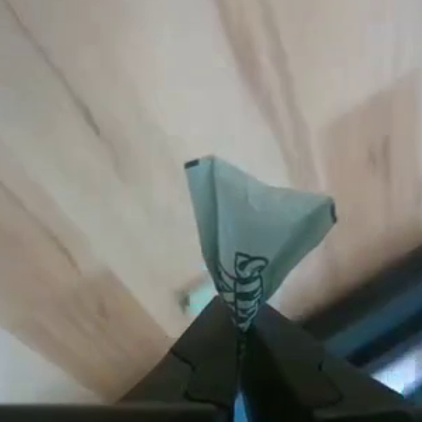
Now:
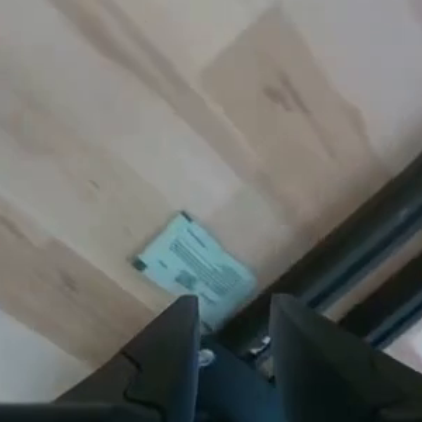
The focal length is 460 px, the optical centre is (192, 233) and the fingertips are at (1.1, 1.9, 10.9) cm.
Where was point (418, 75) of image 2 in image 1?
out of view
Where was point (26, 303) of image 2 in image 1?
[49, 330]
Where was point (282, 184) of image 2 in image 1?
[333, 239]
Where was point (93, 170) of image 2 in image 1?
[177, 206]
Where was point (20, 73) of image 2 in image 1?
[146, 87]
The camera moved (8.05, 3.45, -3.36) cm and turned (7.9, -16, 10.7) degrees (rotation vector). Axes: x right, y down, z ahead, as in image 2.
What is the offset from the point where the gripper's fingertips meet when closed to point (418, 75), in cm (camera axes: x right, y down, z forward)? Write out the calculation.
In image 1: out of view, so can't triangulate
Depth ≈ 20.7 cm
Right of the camera ≈ 10.3 cm
Down from the camera ≈ -7.2 cm
From the fingertips = (right, down, depth) − fingertips = (10.3, -7.2, 20.7) − (1.1, 1.9, 10.9) = (9.2, -9.1, 9.8) cm
Would closing now pinch that exact spot? no
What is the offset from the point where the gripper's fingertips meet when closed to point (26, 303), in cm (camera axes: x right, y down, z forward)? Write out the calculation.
In image 1: (49, 330)
Lens distortion: small
With the camera's turn undone = (49, 330) rotated by (-7.9, 16, -10.7) degrees = (204, 407)
Shift in x = 204 − 26 = 178 px
Pixels from centre = 204 − 192 = 12 px
Depth = (focal length × move right − pixels from centre × move ahead) / shift = (460 × 8.05 − 12 × (-3.36)) / 178 = (3703 − (-40.32)) / 178 = 3743.32 / 178 = 21.0 cm
Right of the camera = (x − centre x) × depth / focal length = (26 − 192) × 21.0 / 460 = -7.6 cm
Down from the camera = (y − centre y) × depth / focal length = (303 − 233) × 21.0 / 460 = 3.2 cm
From the fingertips = (right, down, depth) − fingertips = (-7.6, 3.2, 21.0) − (1.1, 1.9, 10.9) = (-8.7, 1.3, 10.1) cm
Would closing now pinch that exact spot? no
